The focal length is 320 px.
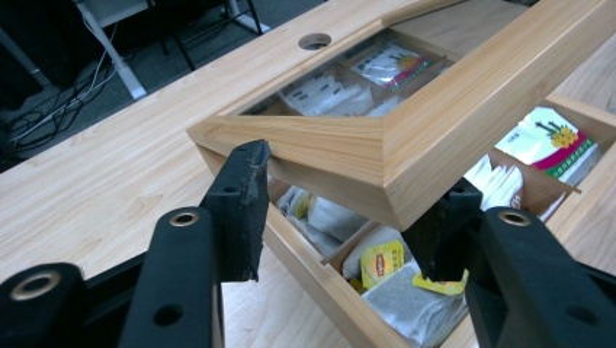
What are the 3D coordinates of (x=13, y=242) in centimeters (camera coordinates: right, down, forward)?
(-28.9, 6.7, 30.7)

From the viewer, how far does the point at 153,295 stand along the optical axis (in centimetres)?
5.3

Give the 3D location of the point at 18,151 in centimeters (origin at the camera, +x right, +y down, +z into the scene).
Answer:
(-136.6, -10.8, 147.4)

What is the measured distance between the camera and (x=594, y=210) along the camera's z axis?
0.831ft

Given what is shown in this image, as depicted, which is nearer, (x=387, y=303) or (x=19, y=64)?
(x=387, y=303)

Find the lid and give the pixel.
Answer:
[436, 123]

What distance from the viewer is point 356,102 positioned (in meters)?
0.275

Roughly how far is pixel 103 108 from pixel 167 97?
1.480 meters

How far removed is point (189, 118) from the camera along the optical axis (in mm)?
396

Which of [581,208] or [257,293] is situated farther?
[257,293]

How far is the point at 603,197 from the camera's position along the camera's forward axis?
0.851ft

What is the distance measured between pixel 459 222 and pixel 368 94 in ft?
0.687

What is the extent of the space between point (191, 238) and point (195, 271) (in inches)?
0.42

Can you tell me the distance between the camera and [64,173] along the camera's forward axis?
36.1 cm

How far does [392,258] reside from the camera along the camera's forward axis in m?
0.202

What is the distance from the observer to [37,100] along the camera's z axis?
172.5 centimetres

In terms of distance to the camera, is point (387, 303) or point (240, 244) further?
point (387, 303)

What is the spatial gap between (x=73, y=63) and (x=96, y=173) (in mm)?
1905
